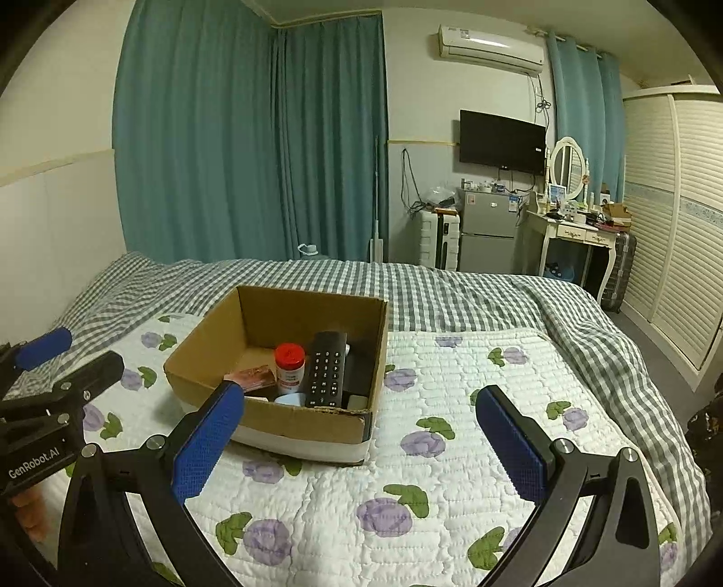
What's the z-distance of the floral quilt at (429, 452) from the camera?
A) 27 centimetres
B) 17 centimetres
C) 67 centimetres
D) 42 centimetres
A
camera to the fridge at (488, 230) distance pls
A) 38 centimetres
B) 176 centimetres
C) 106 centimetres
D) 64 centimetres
B
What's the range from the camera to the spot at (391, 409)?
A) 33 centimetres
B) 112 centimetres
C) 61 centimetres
A
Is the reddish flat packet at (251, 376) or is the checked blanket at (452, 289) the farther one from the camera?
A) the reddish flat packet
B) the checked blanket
B
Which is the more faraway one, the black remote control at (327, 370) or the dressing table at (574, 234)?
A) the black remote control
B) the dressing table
B
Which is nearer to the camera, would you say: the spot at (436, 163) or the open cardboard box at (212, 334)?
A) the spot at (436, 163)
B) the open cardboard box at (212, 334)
B
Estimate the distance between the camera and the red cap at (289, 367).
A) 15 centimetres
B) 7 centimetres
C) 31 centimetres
C
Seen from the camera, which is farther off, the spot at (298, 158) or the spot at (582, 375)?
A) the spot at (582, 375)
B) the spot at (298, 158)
B
